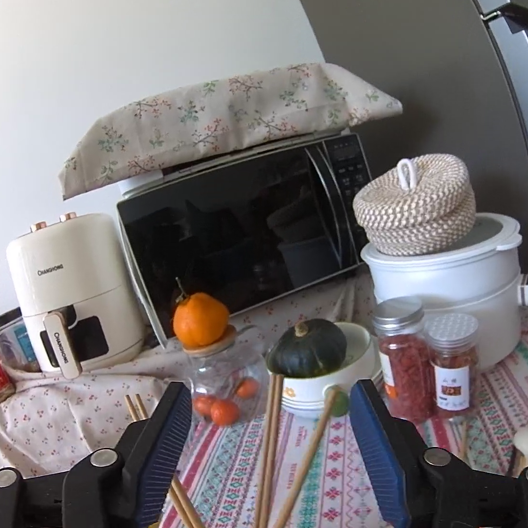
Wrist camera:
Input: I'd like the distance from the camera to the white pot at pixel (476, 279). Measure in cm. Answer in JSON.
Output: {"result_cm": 36.9}
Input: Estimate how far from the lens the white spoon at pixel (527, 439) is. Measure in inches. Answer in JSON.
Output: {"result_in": 10.6}
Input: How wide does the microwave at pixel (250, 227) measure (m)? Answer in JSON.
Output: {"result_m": 0.262}
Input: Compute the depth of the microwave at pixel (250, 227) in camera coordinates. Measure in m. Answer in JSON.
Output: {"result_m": 0.590}
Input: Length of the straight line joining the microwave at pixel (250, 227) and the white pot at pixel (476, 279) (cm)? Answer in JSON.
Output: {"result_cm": 36.8}
